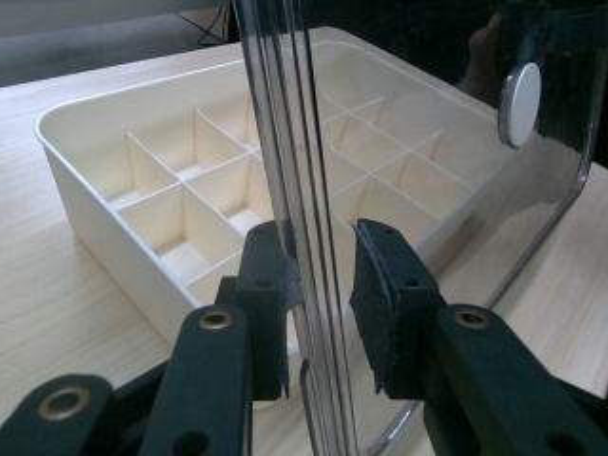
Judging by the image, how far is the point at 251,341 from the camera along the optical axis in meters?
0.078

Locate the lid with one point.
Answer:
[449,219]

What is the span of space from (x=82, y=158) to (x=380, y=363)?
0.785 feet

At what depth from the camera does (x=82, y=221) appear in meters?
0.233

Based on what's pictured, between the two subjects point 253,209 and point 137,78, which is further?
point 137,78

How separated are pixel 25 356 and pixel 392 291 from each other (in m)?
0.209

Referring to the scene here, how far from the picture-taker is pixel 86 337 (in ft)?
0.714

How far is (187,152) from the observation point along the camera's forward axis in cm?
31.9

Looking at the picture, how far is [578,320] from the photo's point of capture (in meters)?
0.315

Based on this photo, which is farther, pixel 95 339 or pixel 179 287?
pixel 95 339

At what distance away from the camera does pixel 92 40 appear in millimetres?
1760

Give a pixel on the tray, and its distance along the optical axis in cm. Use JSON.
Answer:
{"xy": [107, 236], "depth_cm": 20.7}

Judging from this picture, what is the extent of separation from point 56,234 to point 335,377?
232 mm

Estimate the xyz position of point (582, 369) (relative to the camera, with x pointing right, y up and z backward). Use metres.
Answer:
(0.185, -0.095, -0.284)

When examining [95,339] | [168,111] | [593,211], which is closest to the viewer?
[95,339]

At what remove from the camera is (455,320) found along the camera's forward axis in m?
0.074

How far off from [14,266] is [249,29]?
0.240m

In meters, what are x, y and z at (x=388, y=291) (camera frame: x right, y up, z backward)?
(0.016, -0.012, -0.082)

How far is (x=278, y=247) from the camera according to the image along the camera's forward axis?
93 mm
